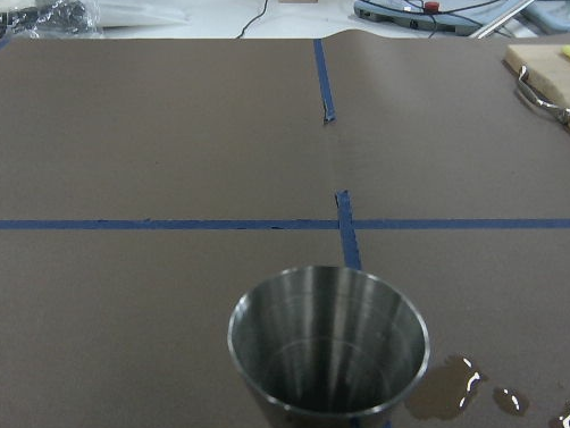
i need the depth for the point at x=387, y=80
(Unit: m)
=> 0.558 meters.
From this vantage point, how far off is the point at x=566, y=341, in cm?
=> 27.4 centimeters.
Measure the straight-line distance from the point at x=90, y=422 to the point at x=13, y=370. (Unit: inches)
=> 2.1 inches.
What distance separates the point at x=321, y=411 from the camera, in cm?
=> 16.0 centimeters.
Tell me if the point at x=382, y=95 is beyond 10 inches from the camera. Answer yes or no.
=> Yes.
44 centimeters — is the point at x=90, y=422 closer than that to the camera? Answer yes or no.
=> Yes.
